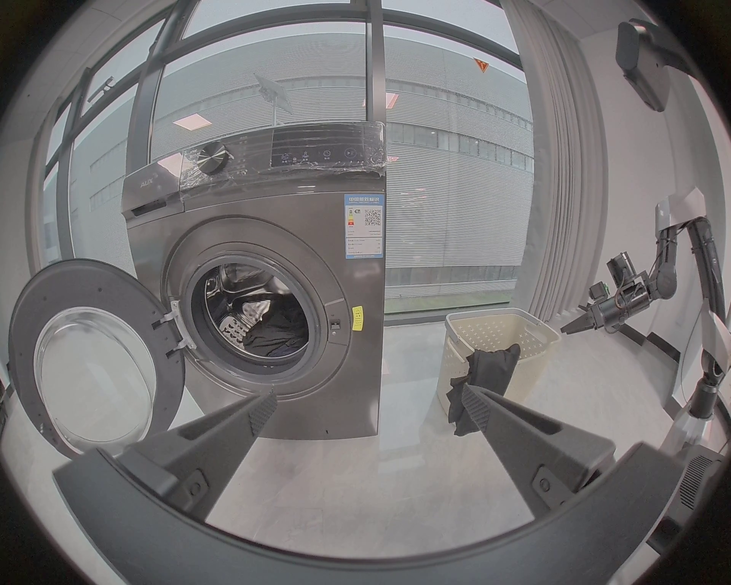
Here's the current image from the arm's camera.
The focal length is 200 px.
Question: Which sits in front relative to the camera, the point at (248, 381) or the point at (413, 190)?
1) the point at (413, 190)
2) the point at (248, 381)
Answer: 2) the point at (248, 381)

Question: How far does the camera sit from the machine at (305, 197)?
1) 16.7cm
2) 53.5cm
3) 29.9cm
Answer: 3) 29.9cm

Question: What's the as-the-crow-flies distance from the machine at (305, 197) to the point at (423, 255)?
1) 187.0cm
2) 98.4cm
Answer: 2) 98.4cm

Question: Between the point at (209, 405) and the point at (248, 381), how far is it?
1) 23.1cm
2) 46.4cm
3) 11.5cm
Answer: 1) 23.1cm

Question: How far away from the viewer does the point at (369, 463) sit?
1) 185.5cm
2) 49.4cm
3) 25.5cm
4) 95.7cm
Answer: 2) 49.4cm

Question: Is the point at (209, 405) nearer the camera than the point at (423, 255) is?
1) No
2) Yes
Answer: 2) Yes

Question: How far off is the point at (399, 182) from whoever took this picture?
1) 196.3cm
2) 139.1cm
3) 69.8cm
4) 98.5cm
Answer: 4) 98.5cm

